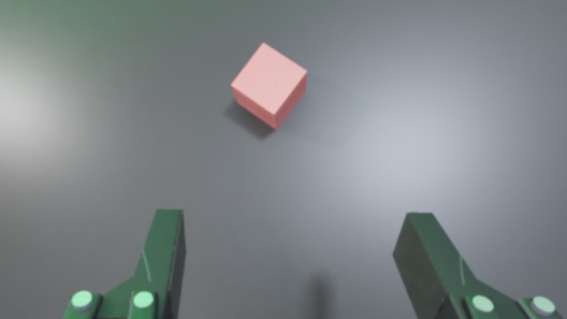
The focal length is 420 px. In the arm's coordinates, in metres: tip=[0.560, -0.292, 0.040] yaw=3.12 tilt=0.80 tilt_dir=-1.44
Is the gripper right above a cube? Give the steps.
Cube: at (270, 86)
Going straight down, the gripper lands at: (294, 240)
Gap right in the image ≈ -0.012 m
Gap up in the image ≈ 0.079 m
Image right, in the arm's axes = (cos(yaw), sin(yaw)) = (cos(3.12), sin(3.12)) = (-1.000, 0.022)
Image up, in the arm's axes = (-sin(yaw), cos(yaw)) = (-0.022, -1.000)
Move = gap right · image right + gap up · image up = -0.012 · (-1.000, 0.022) + 0.079 · (-0.022, -1.000) = (0.010, -0.079) m
New position = tip + move = (0.560, -0.292) + (0.010, -0.079) = (0.570, -0.371) m
Distance to move = √(0.010² + (-0.079)²) = 0.080 m
Lined up (within 0.02 m)? 0.080 ≥ 0.02, so no
